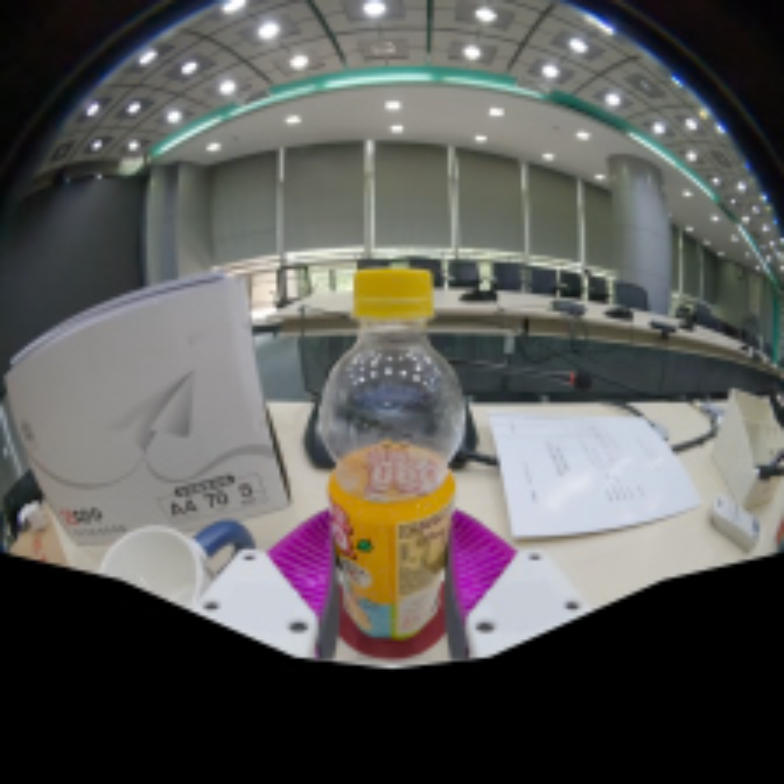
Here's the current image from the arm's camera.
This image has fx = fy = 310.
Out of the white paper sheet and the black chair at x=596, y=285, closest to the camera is the white paper sheet.
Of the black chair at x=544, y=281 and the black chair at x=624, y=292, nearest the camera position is the black chair at x=624, y=292.
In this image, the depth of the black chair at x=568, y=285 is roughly 479.0cm.
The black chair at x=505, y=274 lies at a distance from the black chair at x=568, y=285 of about 157.2cm.
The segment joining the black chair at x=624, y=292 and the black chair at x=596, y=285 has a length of 299.2cm.
